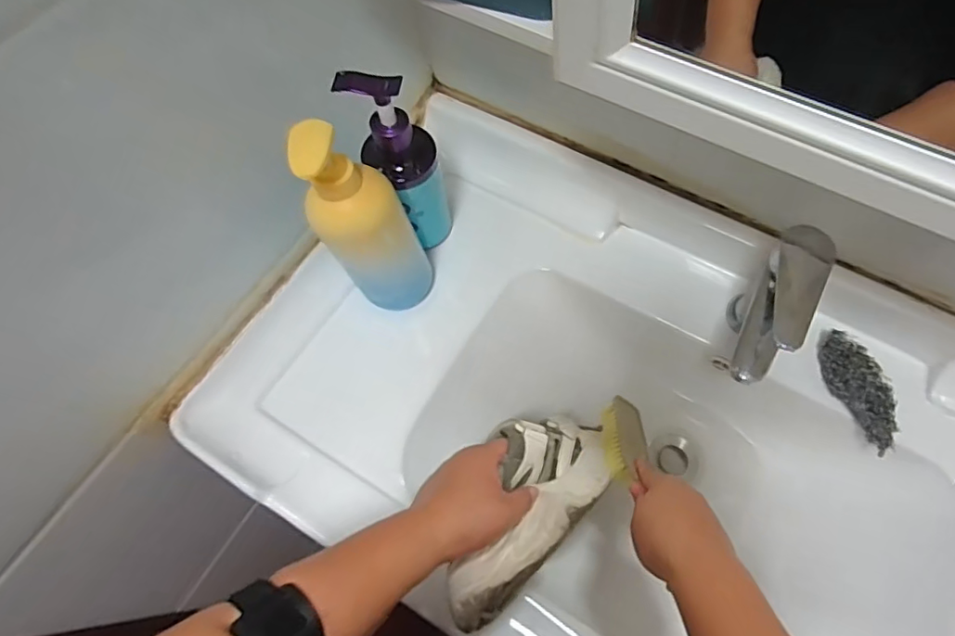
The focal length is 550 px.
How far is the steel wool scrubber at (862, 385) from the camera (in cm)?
52.6
